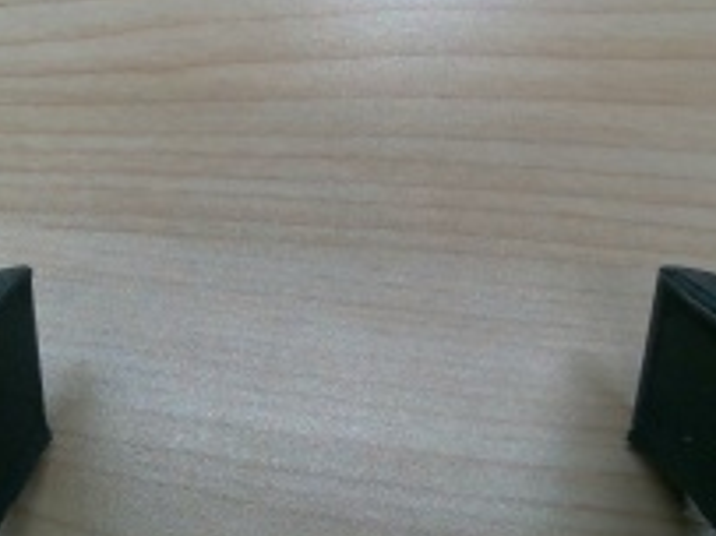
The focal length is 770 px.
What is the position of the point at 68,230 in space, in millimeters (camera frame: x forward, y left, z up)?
(114, 44, 6)

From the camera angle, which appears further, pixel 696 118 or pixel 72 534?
pixel 696 118

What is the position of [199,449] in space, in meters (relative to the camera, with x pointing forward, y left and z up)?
(0.100, 0.021, -0.024)

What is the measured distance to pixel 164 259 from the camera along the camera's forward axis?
0.370 feet

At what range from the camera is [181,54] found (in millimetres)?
132

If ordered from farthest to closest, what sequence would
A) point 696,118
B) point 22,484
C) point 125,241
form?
1. point 696,118
2. point 125,241
3. point 22,484

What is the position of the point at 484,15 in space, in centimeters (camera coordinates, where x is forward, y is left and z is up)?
(14.2, -2.3, 4.6)

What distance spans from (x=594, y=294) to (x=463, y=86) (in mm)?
42

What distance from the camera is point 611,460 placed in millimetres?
105

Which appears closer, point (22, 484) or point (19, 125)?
point (22, 484)

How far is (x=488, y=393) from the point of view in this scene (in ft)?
0.35

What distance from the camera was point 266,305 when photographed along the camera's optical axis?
11.1 cm

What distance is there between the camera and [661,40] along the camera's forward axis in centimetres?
14.2

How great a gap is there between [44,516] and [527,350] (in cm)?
6.9

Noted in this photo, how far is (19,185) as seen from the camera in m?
0.12

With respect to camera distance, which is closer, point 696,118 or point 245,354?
point 245,354

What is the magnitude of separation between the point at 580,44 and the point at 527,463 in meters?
0.08

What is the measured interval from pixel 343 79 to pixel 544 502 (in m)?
0.07

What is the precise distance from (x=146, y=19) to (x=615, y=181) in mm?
85

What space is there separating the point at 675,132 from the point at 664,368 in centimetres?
5.9

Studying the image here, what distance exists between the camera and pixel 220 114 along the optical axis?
0.414 ft

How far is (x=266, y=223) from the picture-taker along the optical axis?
11.7 centimetres

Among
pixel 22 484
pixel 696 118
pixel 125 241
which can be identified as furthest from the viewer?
pixel 696 118
